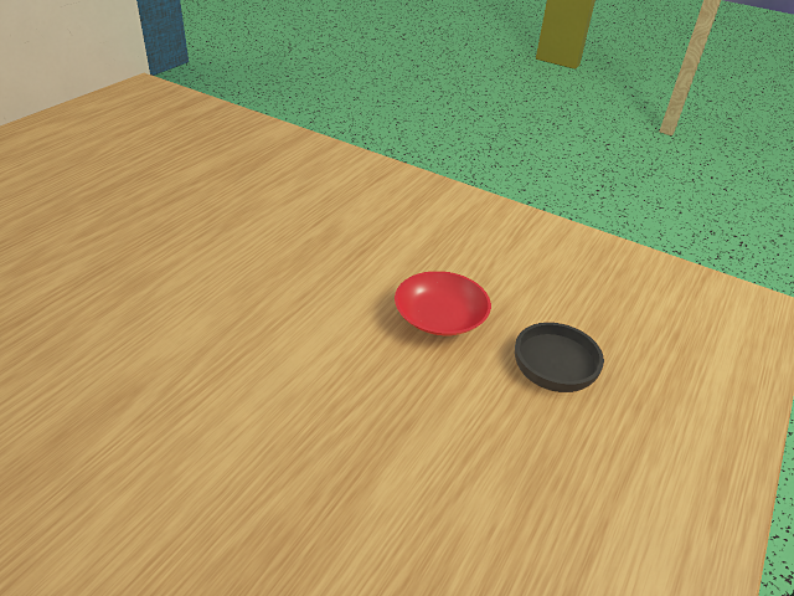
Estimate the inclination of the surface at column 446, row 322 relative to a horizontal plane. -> 0°
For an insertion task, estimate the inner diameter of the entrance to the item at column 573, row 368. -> 3 inches
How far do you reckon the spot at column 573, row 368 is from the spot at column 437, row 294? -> 6 inches
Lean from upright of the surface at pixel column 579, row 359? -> 90°
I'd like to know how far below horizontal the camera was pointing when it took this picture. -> 40°
